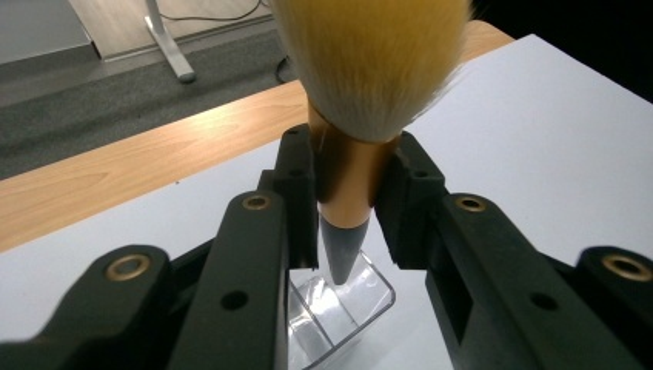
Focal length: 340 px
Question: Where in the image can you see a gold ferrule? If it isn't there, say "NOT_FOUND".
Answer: x=347, y=178

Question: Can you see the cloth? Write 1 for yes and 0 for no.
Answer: 0

